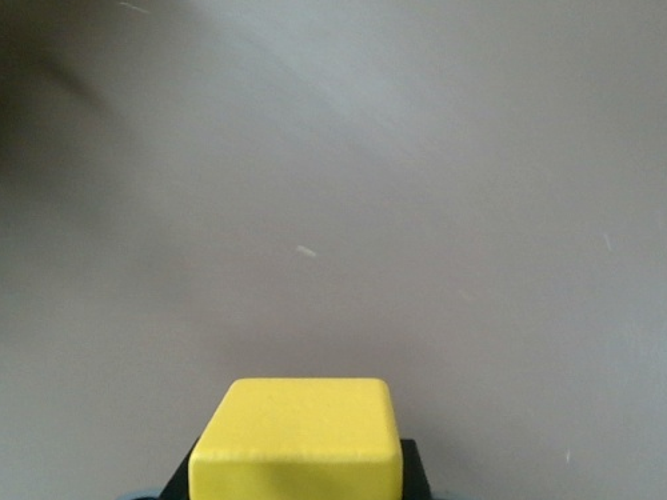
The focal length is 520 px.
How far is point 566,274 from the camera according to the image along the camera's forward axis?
1.086ft

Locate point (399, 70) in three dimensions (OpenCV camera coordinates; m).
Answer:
(0.042, -0.113, 0.331)

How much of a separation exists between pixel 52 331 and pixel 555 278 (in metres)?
0.340

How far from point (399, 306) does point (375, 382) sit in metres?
0.179

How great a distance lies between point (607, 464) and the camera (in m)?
0.335

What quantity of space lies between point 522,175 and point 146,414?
299 mm

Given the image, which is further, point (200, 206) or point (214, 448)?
point (200, 206)

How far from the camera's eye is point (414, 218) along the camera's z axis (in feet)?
1.100

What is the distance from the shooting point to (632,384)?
33.2 centimetres

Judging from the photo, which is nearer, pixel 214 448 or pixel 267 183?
pixel 214 448

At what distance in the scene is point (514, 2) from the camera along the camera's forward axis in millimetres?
325

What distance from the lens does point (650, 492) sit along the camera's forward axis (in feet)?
1.098

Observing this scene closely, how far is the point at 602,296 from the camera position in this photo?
33.0cm

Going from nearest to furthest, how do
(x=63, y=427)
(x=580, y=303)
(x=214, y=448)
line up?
(x=214, y=448)
(x=580, y=303)
(x=63, y=427)

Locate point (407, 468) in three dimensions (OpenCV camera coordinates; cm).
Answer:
(1.9, 5.7, 13.1)

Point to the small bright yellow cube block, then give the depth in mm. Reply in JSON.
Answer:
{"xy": [296, 484], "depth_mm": 114}

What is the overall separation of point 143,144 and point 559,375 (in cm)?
31.4

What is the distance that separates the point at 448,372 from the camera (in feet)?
1.112
